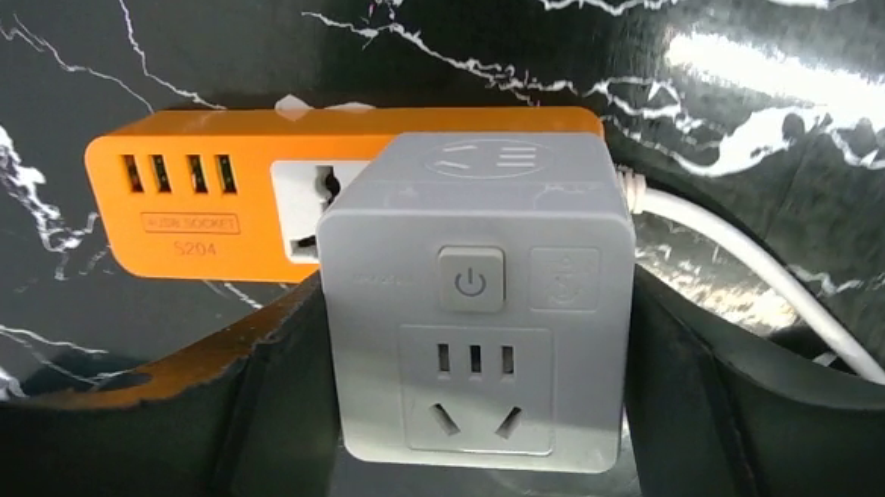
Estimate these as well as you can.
Question: If the small port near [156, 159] were slid to the white plug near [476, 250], which way would it move in the image, down or up?
Answer: down

Question: Relative to the white plug, is the power strip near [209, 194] closer to or farther from the camera?
Answer: farther

Question: which direction in depth does the small port travel to get to the white plug: farther from the camera or closer to it?
Answer: closer

Question: Where the power strip is the reference, is the white plug right or left of it in the photo?
Answer: right

Question: Horizontally, is the gripper on the left of the small port? (Y/N)
Answer: N

